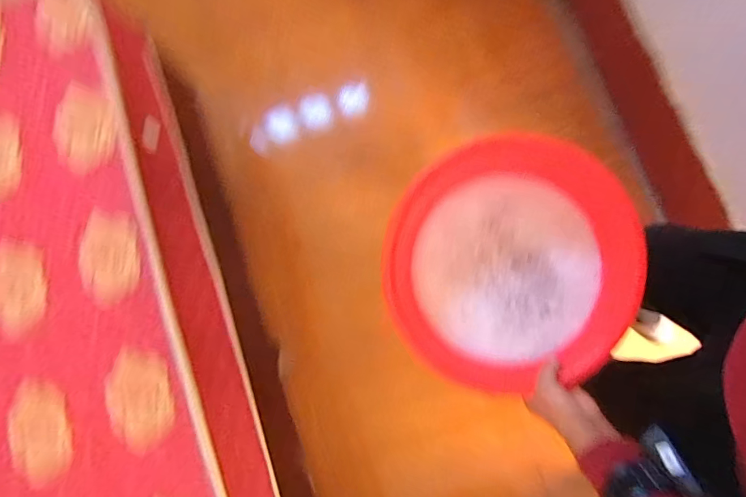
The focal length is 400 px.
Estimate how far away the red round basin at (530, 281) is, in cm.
57.1
